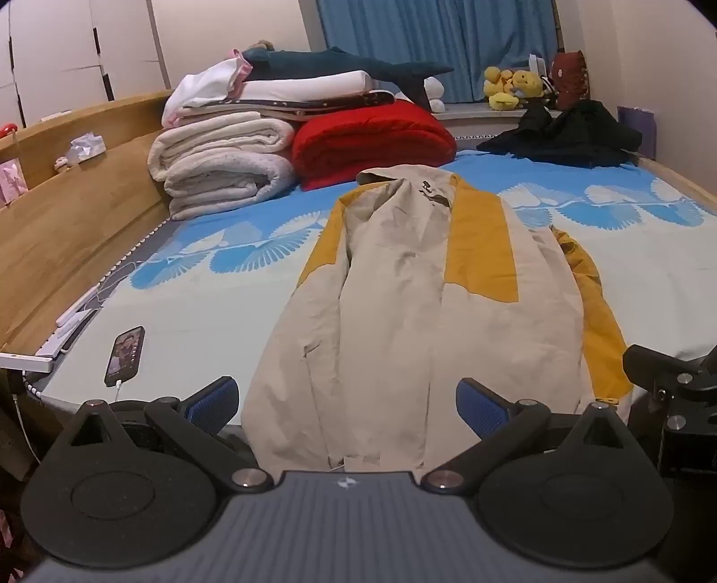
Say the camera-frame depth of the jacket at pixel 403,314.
40.6 cm
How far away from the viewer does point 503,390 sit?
30.5 cm
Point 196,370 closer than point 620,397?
nope
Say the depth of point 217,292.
67.5 cm
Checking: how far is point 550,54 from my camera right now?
151.3 cm
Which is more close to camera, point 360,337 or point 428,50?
point 360,337
